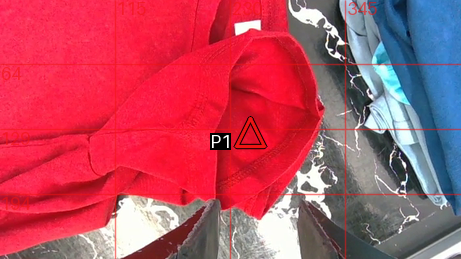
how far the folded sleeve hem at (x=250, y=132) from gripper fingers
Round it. 5 in.
